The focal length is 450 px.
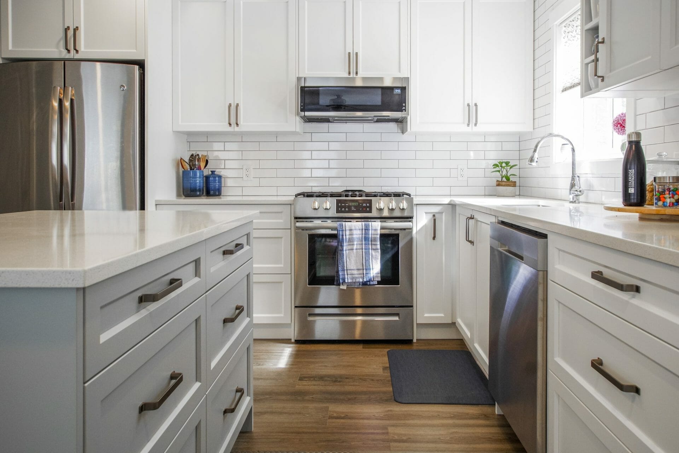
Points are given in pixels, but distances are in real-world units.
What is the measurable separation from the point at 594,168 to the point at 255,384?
220cm

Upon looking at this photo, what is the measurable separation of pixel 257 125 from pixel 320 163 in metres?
0.59

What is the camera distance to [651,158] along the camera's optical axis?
2.04 metres

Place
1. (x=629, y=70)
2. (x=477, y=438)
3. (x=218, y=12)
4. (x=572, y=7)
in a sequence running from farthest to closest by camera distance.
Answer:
(x=218, y=12) → (x=572, y=7) → (x=477, y=438) → (x=629, y=70)

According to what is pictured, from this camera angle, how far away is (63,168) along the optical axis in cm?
281

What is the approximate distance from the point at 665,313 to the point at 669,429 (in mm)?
222

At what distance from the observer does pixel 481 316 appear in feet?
7.80

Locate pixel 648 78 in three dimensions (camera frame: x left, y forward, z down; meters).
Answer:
(-1.06, 1.55, -0.51)

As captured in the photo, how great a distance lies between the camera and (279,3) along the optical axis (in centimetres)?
321

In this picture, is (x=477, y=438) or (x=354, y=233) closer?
(x=477, y=438)

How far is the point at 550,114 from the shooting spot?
3021 mm

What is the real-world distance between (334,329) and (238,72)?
1.95 meters

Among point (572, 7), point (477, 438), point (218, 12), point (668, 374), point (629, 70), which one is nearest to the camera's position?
point (668, 374)

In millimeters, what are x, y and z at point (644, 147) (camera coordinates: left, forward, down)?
(-1398, 2066, -362)

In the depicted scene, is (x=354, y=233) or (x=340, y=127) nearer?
(x=354, y=233)

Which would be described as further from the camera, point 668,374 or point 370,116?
point 370,116

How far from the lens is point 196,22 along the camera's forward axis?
128 inches

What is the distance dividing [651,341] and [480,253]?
1495 millimetres

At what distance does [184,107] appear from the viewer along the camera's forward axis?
3.29m

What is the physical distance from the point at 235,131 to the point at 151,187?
724 millimetres

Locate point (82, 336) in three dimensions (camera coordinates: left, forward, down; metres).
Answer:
(0.39, 0.69, 0.17)

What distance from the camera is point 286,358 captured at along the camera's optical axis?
110 inches

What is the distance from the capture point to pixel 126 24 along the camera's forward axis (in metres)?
2.96
